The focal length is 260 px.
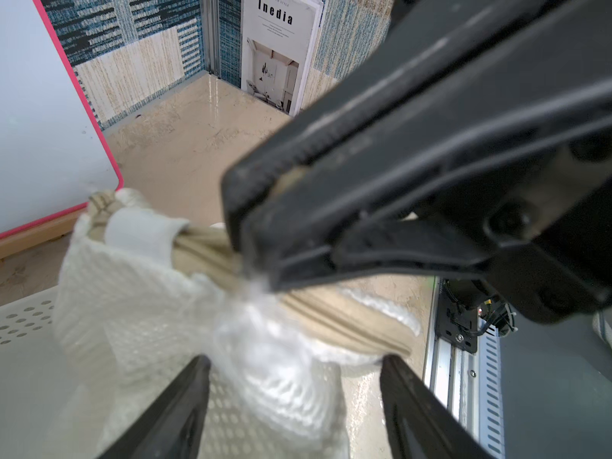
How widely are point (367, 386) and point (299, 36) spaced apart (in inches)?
25.90

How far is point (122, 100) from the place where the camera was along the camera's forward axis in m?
0.532

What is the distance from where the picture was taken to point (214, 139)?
0.566 m

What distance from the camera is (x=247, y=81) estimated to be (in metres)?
0.697

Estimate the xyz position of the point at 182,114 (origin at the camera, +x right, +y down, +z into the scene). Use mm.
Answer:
(-287, -249, 581)

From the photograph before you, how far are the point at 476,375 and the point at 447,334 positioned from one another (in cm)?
6.9

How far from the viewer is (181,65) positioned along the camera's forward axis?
0.640 m

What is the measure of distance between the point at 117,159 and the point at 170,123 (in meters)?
0.142

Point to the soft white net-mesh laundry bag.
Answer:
(135, 294)

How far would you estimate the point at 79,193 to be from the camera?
334 millimetres

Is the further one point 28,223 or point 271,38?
point 271,38

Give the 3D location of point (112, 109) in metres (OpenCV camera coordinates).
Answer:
(-0.404, -0.235, 0.519)

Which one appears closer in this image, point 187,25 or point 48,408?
point 48,408

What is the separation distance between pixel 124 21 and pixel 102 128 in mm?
194

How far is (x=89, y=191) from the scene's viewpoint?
13.48 inches

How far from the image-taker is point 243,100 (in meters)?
0.667

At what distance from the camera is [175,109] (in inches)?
23.07

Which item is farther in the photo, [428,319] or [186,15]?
[186,15]
